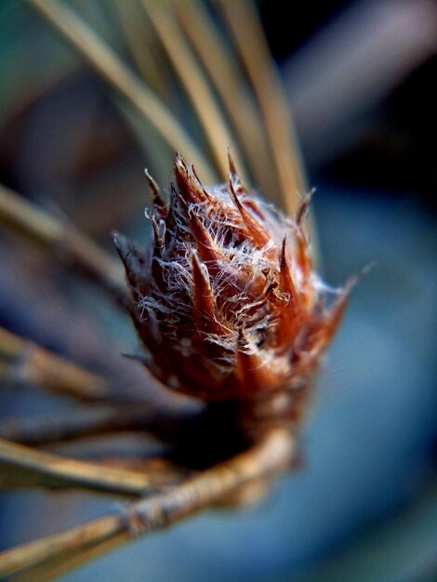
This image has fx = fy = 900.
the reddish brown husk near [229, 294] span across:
8 millimetres
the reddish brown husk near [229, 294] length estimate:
12 millimetres
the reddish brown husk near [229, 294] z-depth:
38 millimetres
